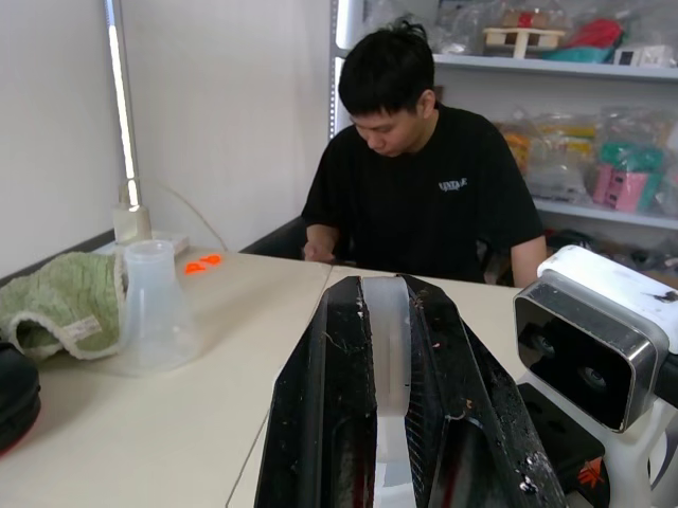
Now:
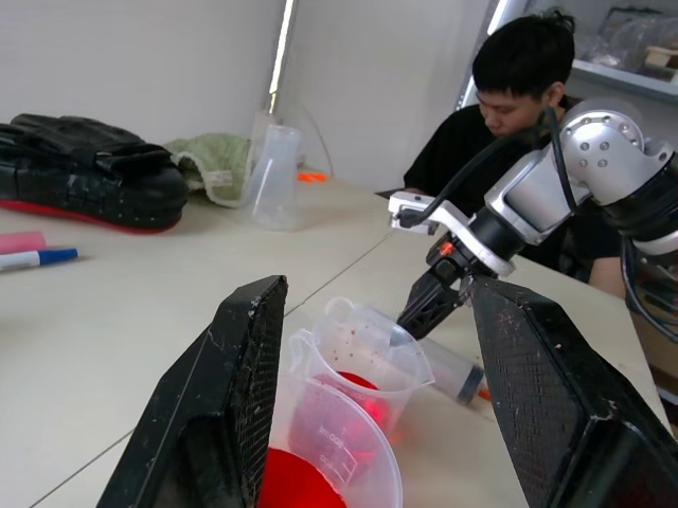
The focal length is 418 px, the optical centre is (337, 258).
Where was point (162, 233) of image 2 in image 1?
[15, 447]
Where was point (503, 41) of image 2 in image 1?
[363, 62]
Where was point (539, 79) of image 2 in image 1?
[409, 92]
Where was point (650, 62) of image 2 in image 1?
[491, 43]
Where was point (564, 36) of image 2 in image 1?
[418, 44]
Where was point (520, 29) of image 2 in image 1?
[375, 46]
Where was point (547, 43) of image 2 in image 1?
[405, 55]
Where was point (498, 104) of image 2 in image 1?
[376, 125]
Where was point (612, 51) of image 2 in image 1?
[456, 39]
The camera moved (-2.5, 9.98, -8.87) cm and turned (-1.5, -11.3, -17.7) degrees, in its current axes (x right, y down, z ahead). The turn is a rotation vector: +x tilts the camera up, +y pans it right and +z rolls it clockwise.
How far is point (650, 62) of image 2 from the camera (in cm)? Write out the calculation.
Same point in image 1: (491, 43)
Lens distortion: too large to triangulate
Estimated depth ≈ 128.1 cm
